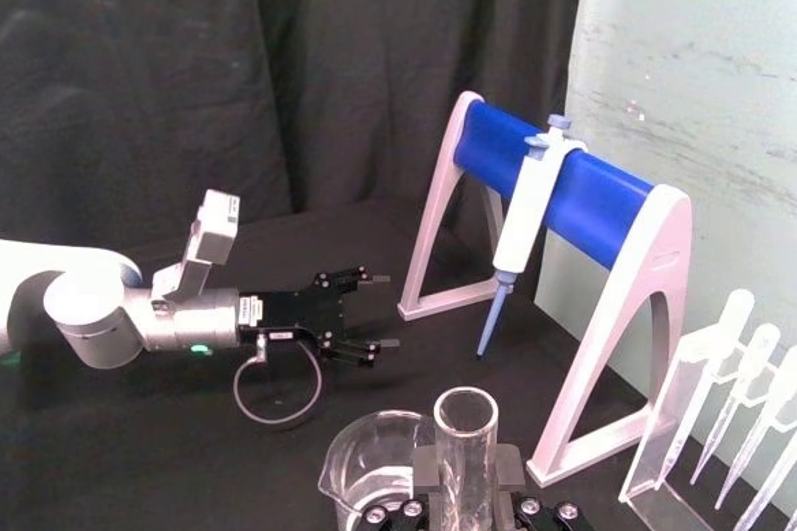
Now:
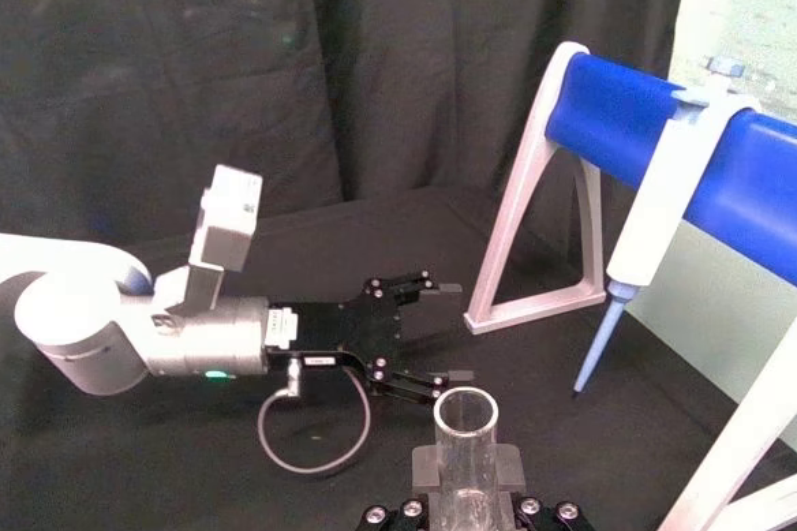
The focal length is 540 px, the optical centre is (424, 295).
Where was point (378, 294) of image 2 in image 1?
[325, 284]
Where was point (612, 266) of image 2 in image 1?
[496, 259]
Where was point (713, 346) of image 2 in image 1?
hidden
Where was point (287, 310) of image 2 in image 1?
[254, 297]
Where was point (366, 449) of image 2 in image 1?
[319, 407]
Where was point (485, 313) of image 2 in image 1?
[414, 303]
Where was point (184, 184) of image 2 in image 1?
[151, 197]
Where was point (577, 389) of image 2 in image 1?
[479, 353]
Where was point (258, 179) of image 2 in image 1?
[237, 198]
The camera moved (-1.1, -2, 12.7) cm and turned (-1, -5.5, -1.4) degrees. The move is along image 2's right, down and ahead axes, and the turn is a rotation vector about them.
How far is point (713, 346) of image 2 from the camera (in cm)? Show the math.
Same point in image 1: hidden, so can't triangulate
Estimated depth ≈ 85.4 cm
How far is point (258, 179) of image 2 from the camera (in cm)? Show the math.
Same point in image 1: (237, 198)
Lens distortion: small
Corrected for the turn = (237, 198) rotated by (1, 5.5, 1.4) degrees = (295, 187)
Parallax in x = 295 - 258 = 37 px
Pixels from centre = 295 - 424 = -129 px
Depth = (focal length * move right - pixels from centre * move ahead) / parallax = (540 * (-1.1) - (-129) * 12.7) / 37 = (-594 - (-1638.3)) / 37 = 1044.3 / 37 = 28.2 cm
